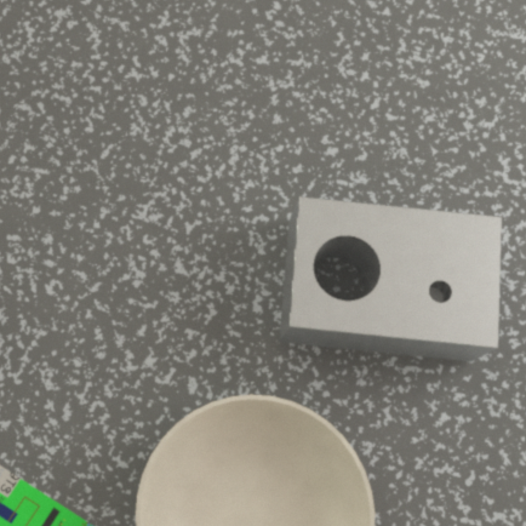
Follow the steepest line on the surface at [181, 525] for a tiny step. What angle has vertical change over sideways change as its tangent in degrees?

30

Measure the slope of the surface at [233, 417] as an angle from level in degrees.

53

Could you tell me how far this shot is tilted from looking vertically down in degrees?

15

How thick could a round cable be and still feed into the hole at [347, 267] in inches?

2

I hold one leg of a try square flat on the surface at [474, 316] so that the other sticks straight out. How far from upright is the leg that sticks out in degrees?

0

